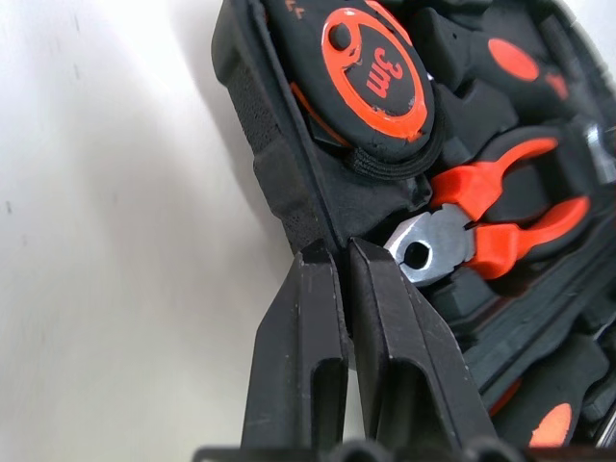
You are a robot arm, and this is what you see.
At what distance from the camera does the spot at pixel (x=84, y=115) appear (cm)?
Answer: around 11.4cm
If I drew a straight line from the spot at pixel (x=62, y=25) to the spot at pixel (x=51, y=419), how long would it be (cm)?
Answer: around 11.6cm
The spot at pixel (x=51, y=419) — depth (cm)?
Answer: around 8.9cm
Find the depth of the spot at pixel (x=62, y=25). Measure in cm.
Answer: around 12.1cm
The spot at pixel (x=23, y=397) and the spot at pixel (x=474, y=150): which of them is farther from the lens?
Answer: the spot at pixel (x=474, y=150)
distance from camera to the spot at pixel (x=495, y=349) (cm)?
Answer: around 12.1cm
